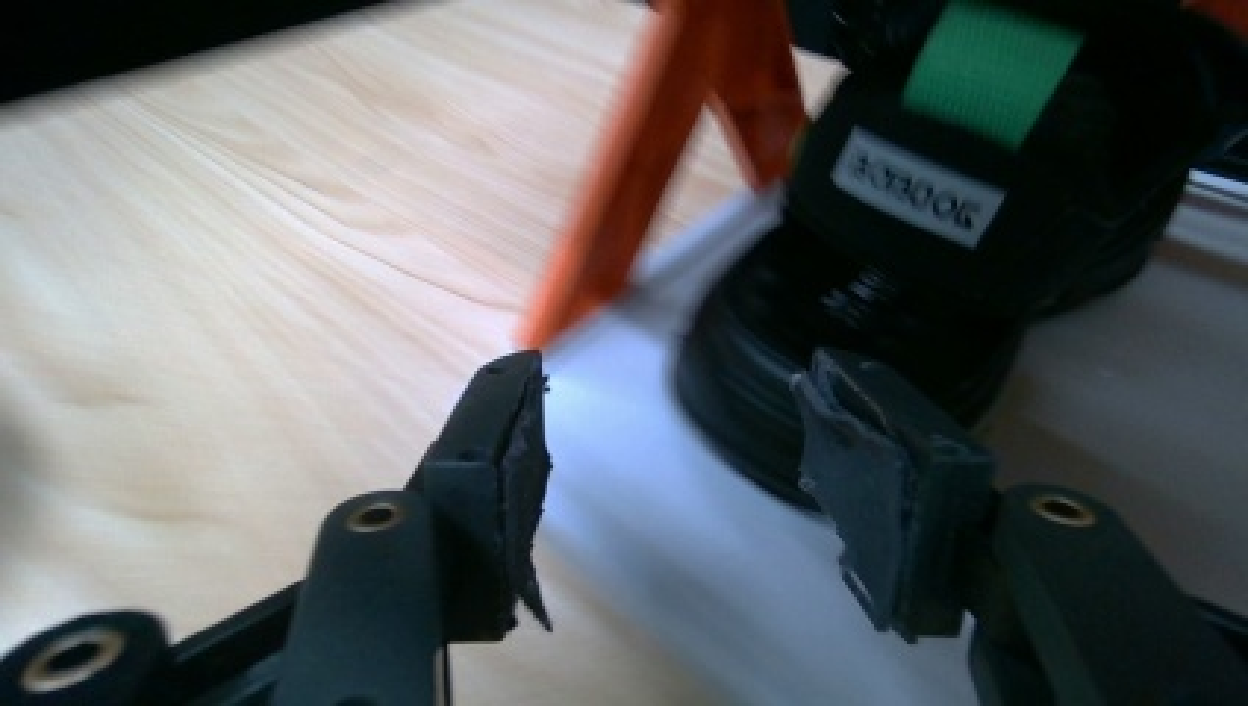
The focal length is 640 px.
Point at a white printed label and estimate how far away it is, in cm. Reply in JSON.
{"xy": [899, 183], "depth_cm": 10.9}
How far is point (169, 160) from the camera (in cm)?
26.8
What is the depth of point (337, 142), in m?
0.279
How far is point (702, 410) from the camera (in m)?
0.145
